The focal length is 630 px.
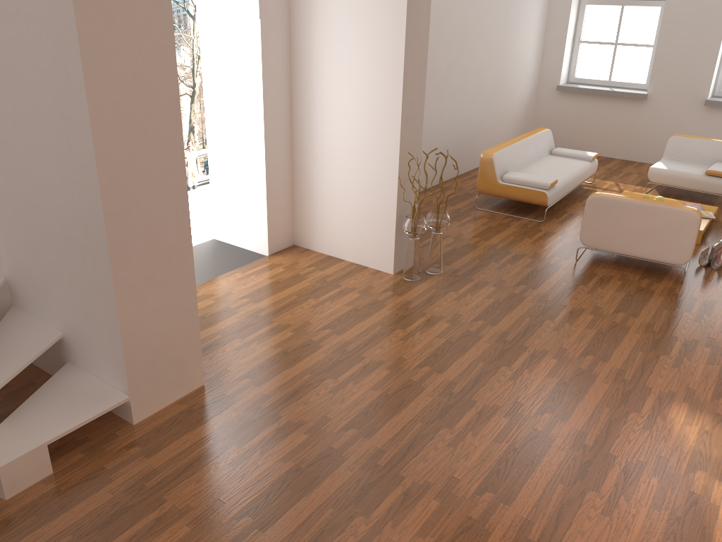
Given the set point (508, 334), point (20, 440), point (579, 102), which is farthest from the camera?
point (579, 102)

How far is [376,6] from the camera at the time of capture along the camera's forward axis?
4652 millimetres

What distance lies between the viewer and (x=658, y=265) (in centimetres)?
570

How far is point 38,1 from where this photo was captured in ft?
8.83

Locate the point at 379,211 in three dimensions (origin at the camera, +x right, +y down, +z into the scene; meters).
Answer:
(0.16, -0.50, 5.23)

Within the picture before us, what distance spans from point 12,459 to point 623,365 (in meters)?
3.54

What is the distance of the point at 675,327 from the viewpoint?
4597mm

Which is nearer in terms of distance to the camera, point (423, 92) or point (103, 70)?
point (103, 70)

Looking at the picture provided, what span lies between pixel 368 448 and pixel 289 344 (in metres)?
1.18

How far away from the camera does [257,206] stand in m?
5.56

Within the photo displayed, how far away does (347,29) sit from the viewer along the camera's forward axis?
4858 millimetres

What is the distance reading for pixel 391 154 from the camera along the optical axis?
498 cm

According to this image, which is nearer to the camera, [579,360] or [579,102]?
[579,360]

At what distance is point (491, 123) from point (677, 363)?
5.51 metres

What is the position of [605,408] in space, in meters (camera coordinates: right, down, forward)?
(1.42, 0.80, 3.65)

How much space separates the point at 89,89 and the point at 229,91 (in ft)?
8.91

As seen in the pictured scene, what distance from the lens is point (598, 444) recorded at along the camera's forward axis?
11.0ft

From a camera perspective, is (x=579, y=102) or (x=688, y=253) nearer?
(x=688, y=253)

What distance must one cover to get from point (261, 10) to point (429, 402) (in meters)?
3.27

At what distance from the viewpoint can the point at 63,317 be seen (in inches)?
137

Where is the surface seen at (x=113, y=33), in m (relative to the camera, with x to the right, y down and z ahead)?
(-1.08, -1.04, 2.73)

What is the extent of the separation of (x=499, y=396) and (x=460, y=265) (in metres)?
2.02

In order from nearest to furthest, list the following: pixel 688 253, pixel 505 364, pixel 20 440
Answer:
pixel 20 440 → pixel 505 364 → pixel 688 253
